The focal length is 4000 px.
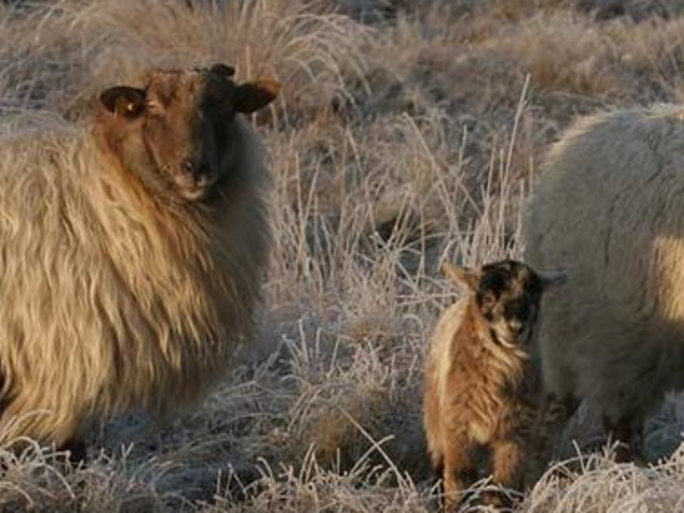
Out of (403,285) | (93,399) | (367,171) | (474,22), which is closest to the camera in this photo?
(93,399)

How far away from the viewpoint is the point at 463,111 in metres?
20.0

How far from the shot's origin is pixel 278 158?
712 inches

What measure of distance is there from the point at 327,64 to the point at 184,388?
8772mm

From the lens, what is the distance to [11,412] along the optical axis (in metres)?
10.8

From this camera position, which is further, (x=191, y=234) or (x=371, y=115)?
(x=371, y=115)

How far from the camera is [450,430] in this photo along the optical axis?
10894 mm

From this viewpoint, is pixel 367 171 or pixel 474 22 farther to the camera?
pixel 474 22

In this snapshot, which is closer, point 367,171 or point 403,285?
point 403,285

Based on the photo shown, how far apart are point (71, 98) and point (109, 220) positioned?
8224 millimetres

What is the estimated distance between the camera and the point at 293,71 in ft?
64.6

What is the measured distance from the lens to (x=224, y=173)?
1100 centimetres

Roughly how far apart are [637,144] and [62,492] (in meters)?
2.54

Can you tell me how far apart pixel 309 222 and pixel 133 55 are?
8.40 ft

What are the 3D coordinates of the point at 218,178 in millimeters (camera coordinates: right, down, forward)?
(-334, -212, 10870)

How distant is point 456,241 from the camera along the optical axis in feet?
51.2

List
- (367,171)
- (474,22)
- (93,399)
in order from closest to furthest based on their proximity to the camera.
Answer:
(93,399), (367,171), (474,22)

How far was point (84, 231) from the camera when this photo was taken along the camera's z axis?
10.9 meters

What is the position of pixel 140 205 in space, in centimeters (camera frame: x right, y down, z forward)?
(-55, -14, 1092)

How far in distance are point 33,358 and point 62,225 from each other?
39 centimetres

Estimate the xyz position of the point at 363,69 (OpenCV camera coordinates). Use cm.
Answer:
(11, -95, 2034)

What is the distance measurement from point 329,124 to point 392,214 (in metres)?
2.18

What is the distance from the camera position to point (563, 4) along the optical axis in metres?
23.5
